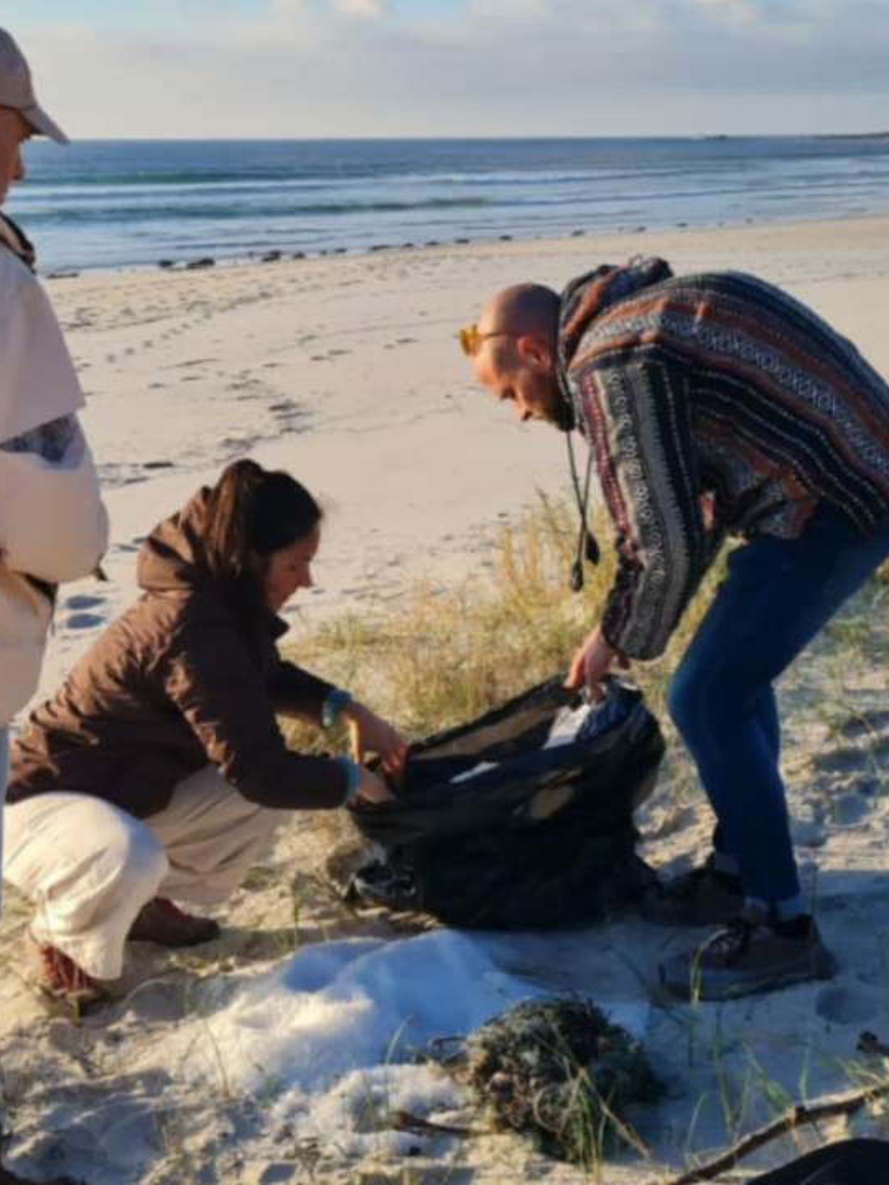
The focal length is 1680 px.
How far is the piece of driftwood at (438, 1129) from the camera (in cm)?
293.6
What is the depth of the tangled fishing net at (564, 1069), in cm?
295.9
